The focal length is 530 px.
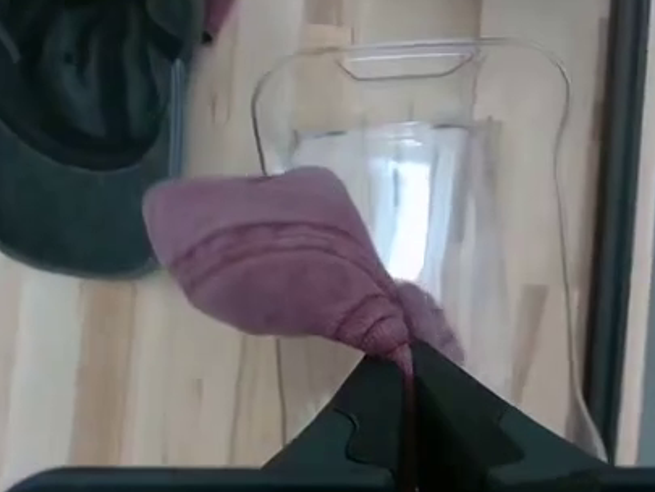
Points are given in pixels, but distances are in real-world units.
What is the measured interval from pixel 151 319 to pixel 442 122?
0.820ft

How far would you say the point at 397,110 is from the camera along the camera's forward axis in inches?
14.98

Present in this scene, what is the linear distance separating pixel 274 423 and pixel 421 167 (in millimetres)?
209

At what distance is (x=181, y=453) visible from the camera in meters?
0.366

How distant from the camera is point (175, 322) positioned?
37.2 centimetres

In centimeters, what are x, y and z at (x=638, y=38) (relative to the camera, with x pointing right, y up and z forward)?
(22.0, 14.7, 36.5)

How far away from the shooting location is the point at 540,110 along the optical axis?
38.0 cm

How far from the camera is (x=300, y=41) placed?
384 mm

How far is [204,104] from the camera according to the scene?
1.250ft

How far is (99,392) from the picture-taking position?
0.369 m

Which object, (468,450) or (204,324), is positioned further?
(204,324)

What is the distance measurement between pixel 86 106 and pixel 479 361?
32.5cm

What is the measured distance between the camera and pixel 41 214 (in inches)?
14.35

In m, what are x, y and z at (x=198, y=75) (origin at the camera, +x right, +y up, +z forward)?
(-0.092, 0.121, 0.383)

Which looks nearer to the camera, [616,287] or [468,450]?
[468,450]

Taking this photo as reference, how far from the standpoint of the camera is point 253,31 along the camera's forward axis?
1.260 ft

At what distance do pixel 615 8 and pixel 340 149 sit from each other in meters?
0.229

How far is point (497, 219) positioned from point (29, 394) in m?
0.351

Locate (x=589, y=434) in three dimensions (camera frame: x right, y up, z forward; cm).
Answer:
(18.6, -13.3, 35.7)

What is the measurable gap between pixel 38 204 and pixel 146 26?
0.140 meters

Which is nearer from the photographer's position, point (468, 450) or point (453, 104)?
point (468, 450)
